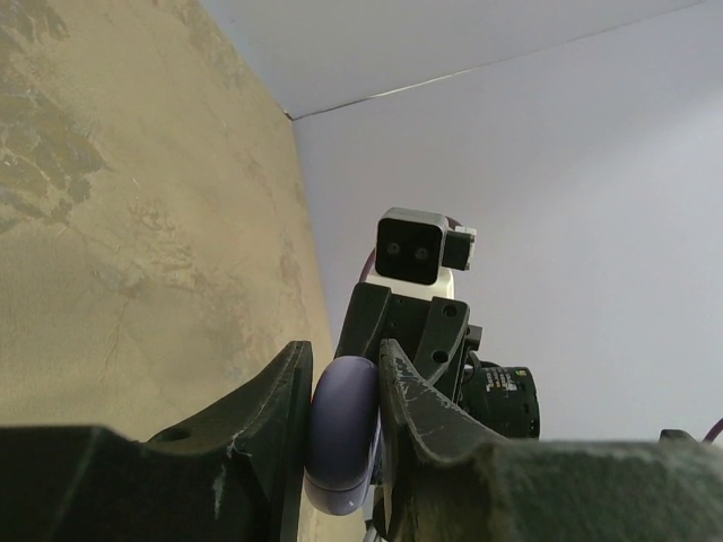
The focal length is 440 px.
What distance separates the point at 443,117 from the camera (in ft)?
2.593

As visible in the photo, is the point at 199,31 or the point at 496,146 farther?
the point at 496,146

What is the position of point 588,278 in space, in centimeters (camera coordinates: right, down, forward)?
(36.1, 0.6, 71.4)

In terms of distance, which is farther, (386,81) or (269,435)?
(386,81)

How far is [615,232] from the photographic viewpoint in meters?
0.716

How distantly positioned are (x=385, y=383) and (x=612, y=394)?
71.3 cm

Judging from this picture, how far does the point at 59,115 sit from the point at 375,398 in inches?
10.08

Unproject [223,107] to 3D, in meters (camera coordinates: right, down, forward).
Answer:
(-0.165, -0.191, 0.500)

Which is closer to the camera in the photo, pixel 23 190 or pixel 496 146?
pixel 23 190

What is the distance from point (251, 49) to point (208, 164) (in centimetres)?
28.4

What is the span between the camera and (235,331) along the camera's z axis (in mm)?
413

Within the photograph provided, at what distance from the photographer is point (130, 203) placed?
30.3 cm

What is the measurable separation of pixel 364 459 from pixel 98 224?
23.4cm

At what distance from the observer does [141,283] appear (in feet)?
0.969

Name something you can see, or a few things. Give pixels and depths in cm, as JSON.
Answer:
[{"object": "rounded shell", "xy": [341, 436], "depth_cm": 12.3}]

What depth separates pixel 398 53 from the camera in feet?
2.332

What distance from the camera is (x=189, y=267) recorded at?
1.178 feet

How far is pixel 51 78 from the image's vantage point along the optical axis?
256 mm
